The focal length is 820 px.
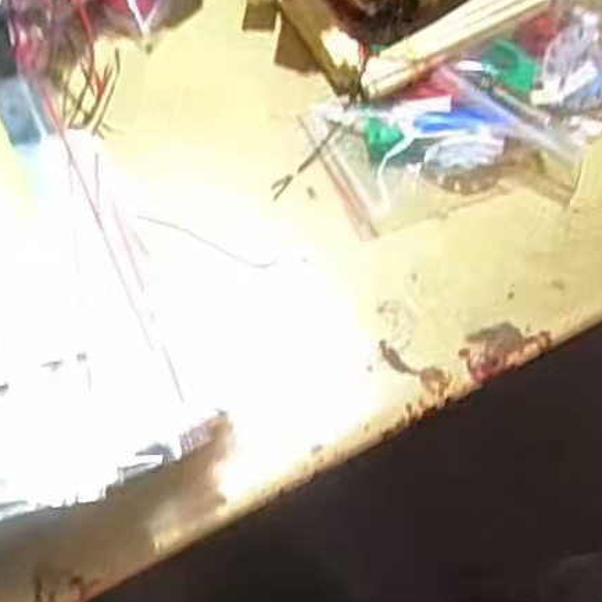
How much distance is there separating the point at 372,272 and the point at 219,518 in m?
0.136

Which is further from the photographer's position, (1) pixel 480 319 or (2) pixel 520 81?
(2) pixel 520 81

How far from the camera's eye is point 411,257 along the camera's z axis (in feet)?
1.298

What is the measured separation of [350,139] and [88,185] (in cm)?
14.1

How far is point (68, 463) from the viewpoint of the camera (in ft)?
0.918

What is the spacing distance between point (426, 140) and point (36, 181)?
18.5 cm

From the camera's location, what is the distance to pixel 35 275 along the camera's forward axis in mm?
317

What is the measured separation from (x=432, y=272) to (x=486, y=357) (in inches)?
1.92

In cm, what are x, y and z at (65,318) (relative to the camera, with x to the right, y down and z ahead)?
(-9.0, 0.7, 30.8)

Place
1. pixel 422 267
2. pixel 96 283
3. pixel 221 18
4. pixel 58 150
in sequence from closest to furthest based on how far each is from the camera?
pixel 96 283 → pixel 58 150 → pixel 422 267 → pixel 221 18

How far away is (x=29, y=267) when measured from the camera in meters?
0.319

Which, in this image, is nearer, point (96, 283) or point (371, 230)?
point (96, 283)

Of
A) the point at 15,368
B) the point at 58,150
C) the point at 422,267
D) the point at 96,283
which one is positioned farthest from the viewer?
the point at 422,267

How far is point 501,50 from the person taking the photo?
0.423 metres

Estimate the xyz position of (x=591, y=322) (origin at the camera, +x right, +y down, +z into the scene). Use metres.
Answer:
(0.130, 0.010, 0.381)

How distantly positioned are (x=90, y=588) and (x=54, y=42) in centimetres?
28.1

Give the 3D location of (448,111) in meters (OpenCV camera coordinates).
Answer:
(0.071, -0.091, 0.413)

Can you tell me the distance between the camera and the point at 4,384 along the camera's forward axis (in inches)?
11.35

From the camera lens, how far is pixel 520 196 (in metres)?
0.415

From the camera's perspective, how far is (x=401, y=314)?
38.1 cm

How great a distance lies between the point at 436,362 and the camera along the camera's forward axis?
36.7 cm

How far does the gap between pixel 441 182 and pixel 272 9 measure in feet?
0.468

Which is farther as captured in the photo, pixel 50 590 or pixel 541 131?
pixel 541 131
